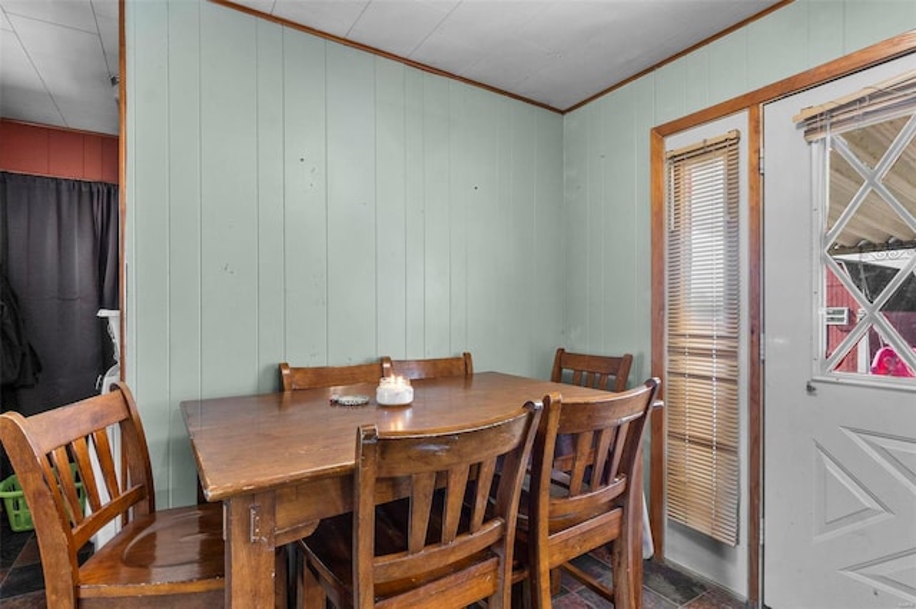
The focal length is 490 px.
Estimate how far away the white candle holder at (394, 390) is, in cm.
178.2
